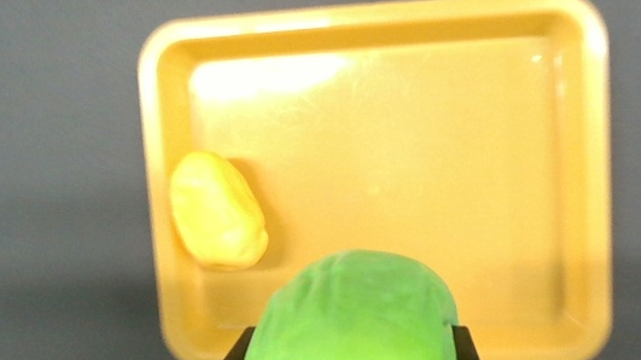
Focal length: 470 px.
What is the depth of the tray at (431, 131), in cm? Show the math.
Real size: about 33.5 cm
Edge pixels: (148, 191), (609, 178)
Size in the image = sqrt((609 - 148)^2 + (191 - 178)^2) = 461 px
Distance from the camera = focal length * real size / size in the image = 470 * 33.5 / 461 = 34.2 cm
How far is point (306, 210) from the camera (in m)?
0.367
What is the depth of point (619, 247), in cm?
35.2
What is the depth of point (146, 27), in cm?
36.8
